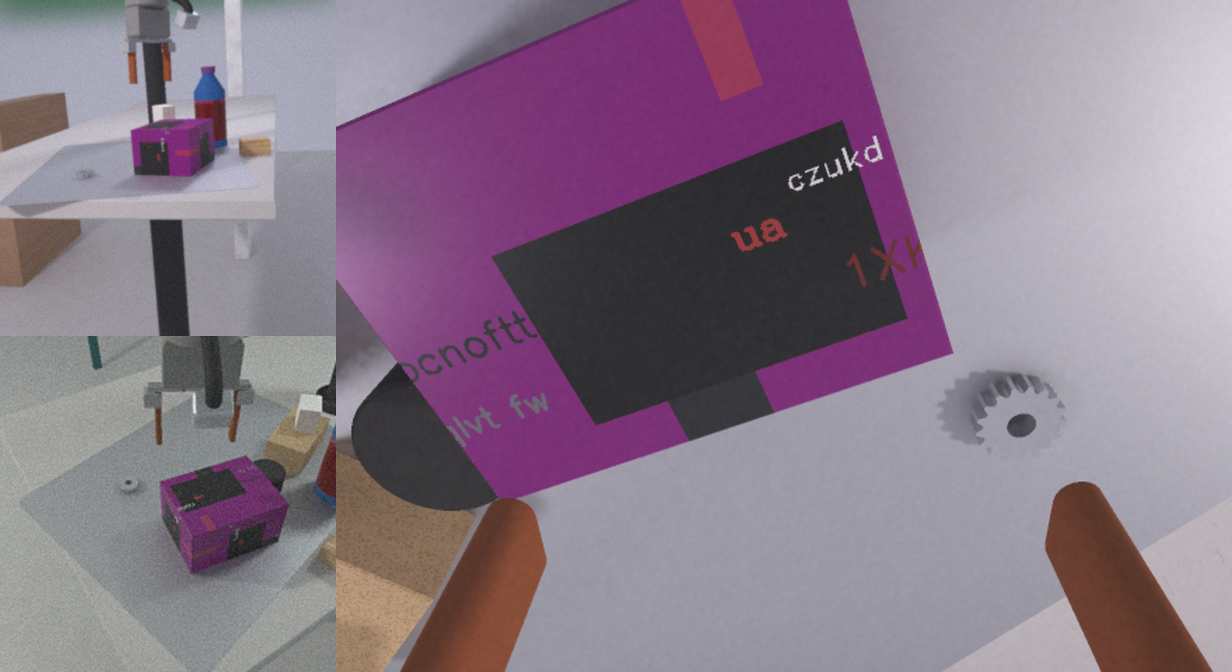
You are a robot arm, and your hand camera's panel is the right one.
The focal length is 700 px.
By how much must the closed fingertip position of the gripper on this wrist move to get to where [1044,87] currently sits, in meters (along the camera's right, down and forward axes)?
(0.082, -0.109, 0.119)

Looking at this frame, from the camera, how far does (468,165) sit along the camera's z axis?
0.154 metres

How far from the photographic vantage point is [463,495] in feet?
0.826

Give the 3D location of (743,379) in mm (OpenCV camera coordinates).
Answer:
(-10, 11, 183)

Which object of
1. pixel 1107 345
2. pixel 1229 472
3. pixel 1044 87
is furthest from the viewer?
pixel 1229 472

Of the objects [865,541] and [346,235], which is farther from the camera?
[865,541]

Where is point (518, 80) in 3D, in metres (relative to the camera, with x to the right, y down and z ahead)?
(-0.055, -0.053, 0.146)

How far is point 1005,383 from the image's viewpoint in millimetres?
277

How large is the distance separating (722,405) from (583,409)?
3.6 cm

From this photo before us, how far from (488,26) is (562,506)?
0.617ft

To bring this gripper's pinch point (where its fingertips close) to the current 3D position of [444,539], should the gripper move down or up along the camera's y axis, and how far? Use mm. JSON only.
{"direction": "down", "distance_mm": 53}

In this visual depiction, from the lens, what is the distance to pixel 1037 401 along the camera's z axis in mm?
272

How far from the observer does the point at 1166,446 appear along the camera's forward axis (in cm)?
29.7

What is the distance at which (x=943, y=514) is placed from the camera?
12.23 inches

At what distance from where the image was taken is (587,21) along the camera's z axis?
0.142 metres

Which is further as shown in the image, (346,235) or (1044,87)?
(1044,87)

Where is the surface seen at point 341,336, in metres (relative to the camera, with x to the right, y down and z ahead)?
(-0.163, 0.000, 0.259)

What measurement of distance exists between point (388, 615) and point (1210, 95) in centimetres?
34.2

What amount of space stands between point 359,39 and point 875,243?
171mm

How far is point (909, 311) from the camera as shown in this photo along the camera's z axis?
17.5 centimetres

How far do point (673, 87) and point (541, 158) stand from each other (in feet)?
0.109

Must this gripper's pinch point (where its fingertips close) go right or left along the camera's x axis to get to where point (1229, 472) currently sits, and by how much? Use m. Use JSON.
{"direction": "right", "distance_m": 0.192}

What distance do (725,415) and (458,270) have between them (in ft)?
0.244

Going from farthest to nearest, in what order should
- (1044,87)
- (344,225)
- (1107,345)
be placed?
(1107,345)
(1044,87)
(344,225)

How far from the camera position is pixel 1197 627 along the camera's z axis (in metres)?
0.353

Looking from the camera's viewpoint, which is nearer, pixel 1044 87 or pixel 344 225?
pixel 344 225

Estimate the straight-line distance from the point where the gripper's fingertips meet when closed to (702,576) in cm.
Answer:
23.4
